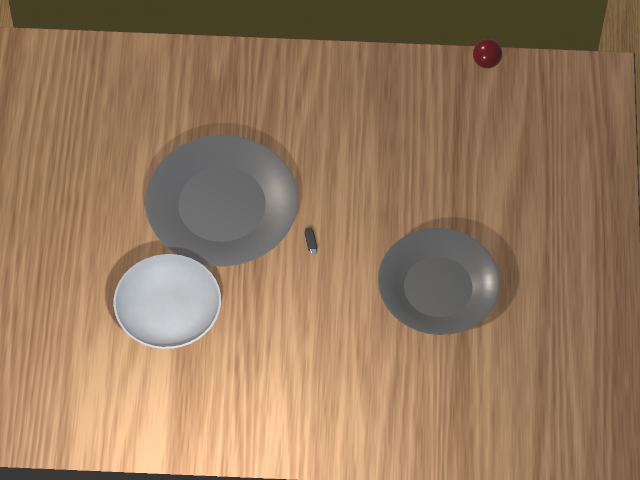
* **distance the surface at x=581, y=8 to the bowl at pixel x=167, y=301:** 1.1 metres
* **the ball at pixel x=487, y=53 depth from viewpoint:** 3.2 metres
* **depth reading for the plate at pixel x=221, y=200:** 3.1 metres
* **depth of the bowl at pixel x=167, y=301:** 3.0 metres
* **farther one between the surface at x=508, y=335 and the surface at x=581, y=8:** The surface at x=581, y=8
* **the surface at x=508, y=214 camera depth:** 3.1 metres
